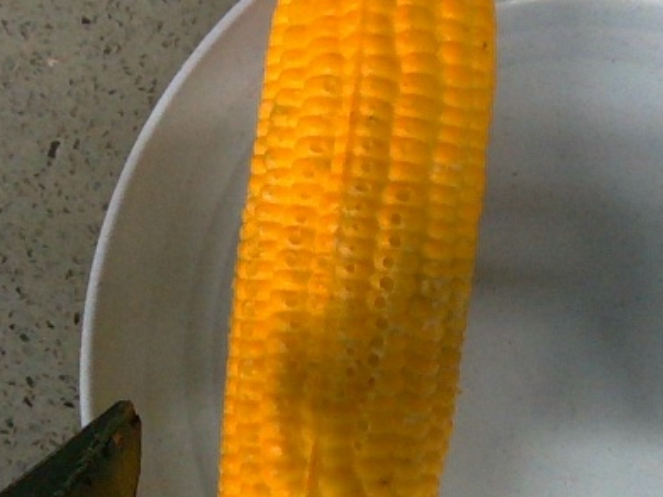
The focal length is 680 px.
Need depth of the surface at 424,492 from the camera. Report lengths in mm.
122 millimeters
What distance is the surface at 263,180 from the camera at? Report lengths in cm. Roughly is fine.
13 centimeters
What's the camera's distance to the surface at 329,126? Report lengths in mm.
126 millimeters
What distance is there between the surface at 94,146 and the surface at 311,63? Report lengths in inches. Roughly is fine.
3 inches
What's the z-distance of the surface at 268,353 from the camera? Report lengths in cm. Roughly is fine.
12 centimeters
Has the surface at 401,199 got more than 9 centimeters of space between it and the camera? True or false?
True
